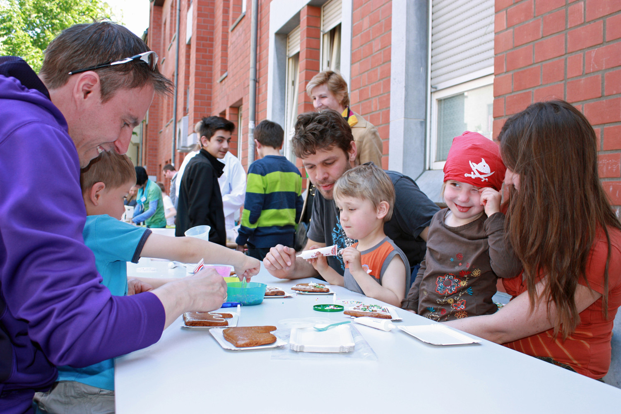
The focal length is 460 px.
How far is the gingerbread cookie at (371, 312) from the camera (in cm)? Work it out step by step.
Opposite edges: (343, 312), (391, 315)
Real size: about 14.8 cm
Size in the image = sqrt((391 - 343)^2 + (315 - 312)^2) = 48 px
Depth = focal length * real size / size in the image = 460 * 14.8 / 48 = 141.8 cm
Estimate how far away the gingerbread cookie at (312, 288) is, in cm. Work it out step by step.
Opposite edges: (290, 288), (329, 291)
Real size: about 15.9 cm
Size in the image = sqrt((329 - 290)^2 + (291 - 288)^2) = 39 px
Depth = focal length * real size / size in the image = 460 * 15.9 / 39 = 187.5 cm
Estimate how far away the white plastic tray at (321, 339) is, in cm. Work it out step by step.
Opposite edges: (289, 342), (352, 337)
Real size: about 15.3 cm
Size in the image = sqrt((352 - 289)^2 + (342 - 337)^2) = 63 px
Depth = focal length * real size / size in the image = 460 * 15.3 / 63 = 111.7 cm
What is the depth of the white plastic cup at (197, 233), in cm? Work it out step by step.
Opposite edges: (185, 231), (208, 236)
Real size: about 12.3 cm
Size in the image = sqrt((208 - 185)^2 + (236 - 231)^2) = 24 px
Depth = focal length * real size / size in the image = 460 * 12.3 / 24 = 235.8 cm
